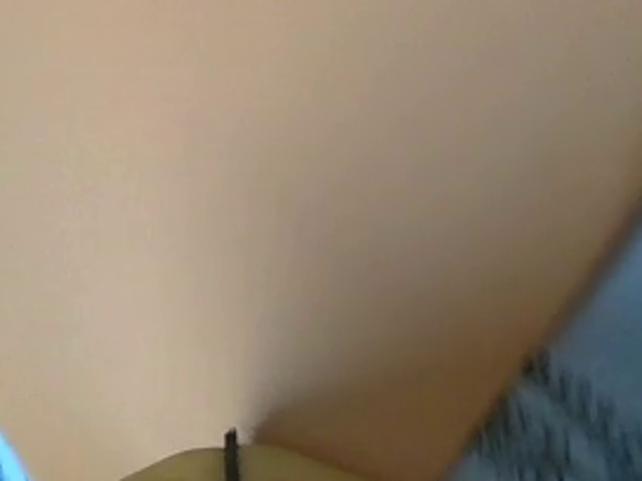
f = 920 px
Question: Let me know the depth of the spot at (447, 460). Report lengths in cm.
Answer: About 8 cm.

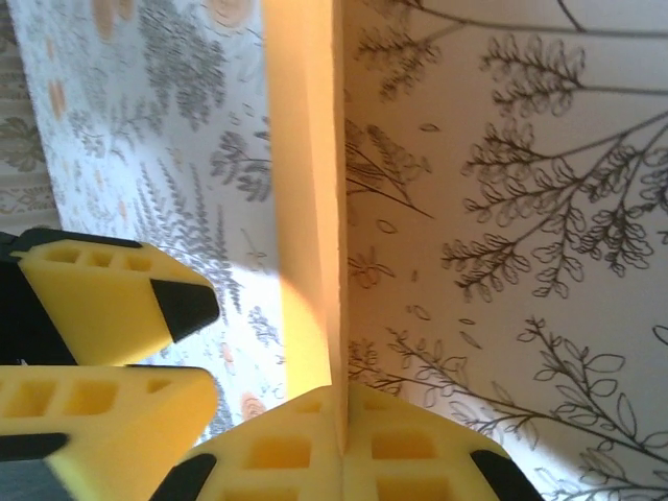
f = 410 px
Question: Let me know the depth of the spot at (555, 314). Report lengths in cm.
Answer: About 8 cm.

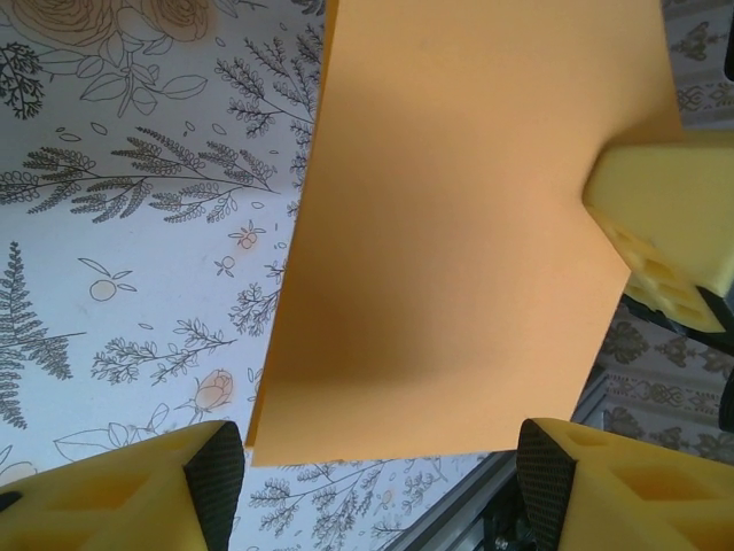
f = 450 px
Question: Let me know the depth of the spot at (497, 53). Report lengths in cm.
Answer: About 9 cm.

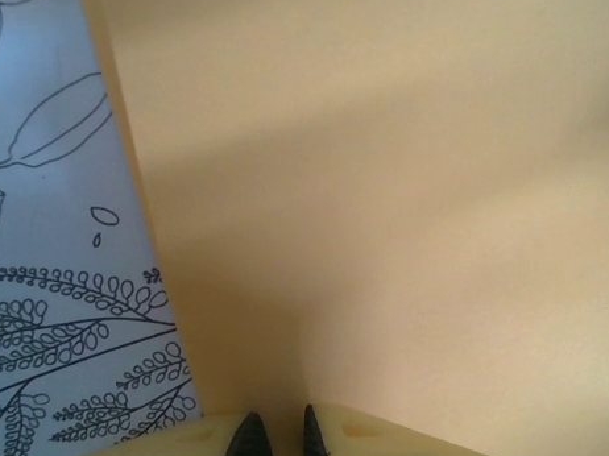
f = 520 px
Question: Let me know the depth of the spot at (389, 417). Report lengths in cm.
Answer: About 10 cm.

